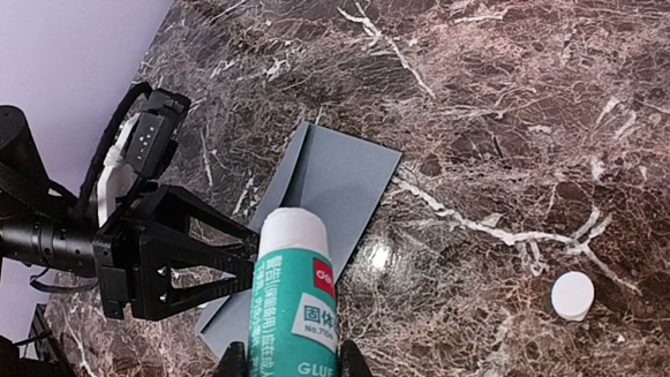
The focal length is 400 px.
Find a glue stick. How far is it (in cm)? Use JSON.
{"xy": [292, 372], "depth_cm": 7.6}
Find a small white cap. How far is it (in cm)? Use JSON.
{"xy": [573, 292], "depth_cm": 15.6}
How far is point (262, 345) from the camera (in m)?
0.084
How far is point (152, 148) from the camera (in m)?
0.228
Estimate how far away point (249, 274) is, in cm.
24.6
